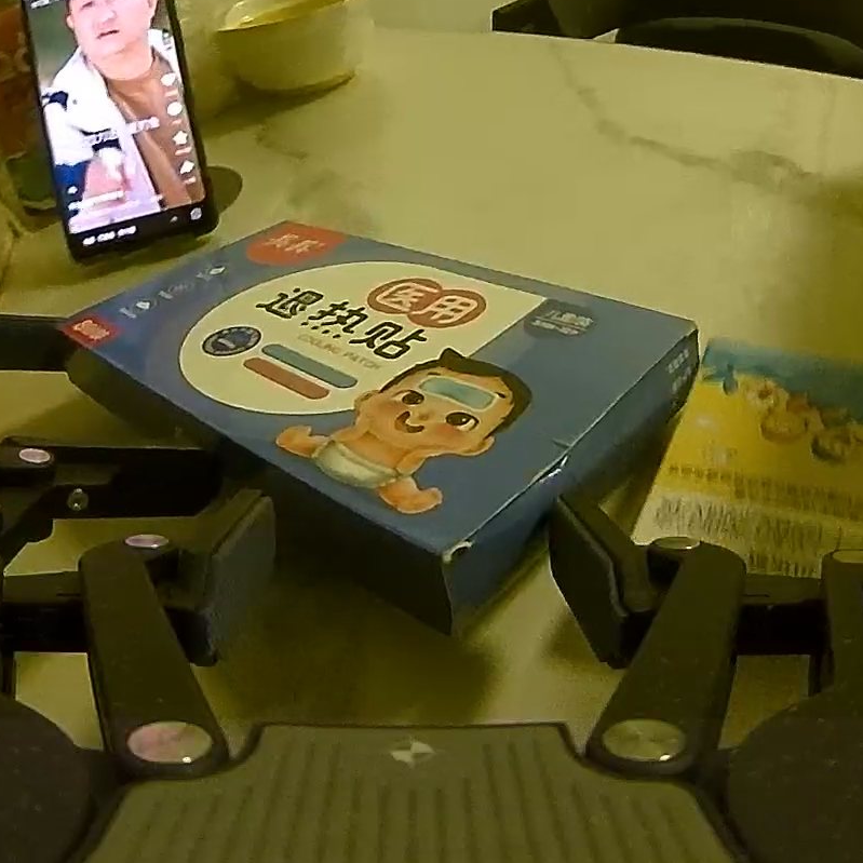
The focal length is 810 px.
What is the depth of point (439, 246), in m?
0.31
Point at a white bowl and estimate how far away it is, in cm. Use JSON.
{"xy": [293, 29], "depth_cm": 46.6}
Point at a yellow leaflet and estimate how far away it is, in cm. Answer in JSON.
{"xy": [801, 445], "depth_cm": 17.1}
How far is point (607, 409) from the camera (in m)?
0.16
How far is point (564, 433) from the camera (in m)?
0.16
